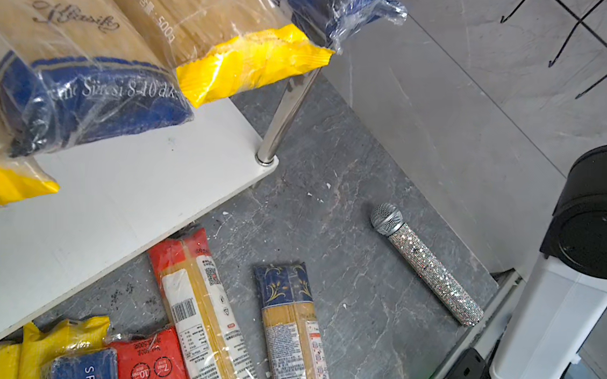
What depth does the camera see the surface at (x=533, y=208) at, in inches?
27 inches

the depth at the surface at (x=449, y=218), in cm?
81 centimetres

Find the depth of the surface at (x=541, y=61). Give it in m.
0.61 metres

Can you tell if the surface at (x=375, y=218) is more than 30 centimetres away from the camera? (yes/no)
yes

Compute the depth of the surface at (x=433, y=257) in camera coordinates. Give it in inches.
25 inches

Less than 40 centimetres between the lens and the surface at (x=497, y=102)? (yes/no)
no

